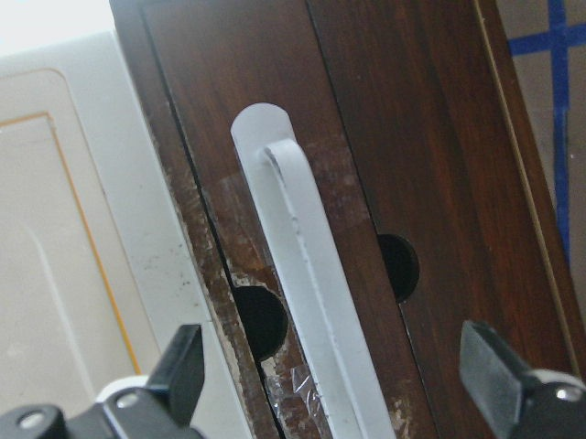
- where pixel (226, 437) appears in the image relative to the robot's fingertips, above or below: below
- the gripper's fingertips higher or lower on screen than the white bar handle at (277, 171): lower
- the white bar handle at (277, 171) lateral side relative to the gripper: left
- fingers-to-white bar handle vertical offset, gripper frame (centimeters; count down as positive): -5
